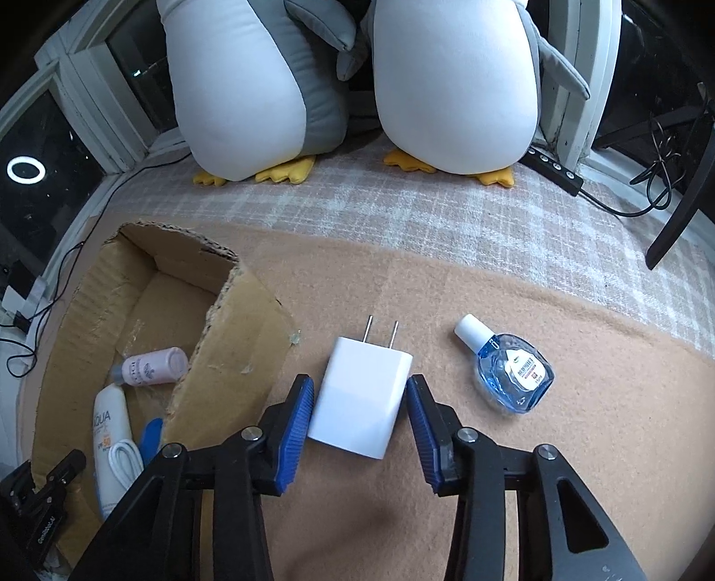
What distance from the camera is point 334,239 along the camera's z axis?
17.4 cm

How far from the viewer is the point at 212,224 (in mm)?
211

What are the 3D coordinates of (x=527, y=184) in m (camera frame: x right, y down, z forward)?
(0.139, -0.104, 0.179)

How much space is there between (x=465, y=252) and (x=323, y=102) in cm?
15.7

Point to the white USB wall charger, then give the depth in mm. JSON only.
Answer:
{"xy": [362, 396], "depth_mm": 110}

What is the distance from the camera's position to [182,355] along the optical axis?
0.135 m

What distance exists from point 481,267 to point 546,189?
4.46 inches

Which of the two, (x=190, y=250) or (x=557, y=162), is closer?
(x=190, y=250)

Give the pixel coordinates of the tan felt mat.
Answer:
[596, 439]

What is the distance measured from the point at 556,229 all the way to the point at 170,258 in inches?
11.01

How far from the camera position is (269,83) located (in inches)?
5.56

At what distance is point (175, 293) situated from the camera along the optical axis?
0.569 feet

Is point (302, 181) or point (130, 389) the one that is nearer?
point (130, 389)

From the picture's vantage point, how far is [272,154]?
0.196m

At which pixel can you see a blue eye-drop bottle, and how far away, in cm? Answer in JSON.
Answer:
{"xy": [510, 371], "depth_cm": 10.9}

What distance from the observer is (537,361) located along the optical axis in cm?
10.7

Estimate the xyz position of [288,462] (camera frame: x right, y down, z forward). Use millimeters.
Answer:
(-21, 46, 73)

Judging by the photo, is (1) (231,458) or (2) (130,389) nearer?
(1) (231,458)

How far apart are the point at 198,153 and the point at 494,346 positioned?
289 millimetres

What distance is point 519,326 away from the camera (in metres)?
0.132
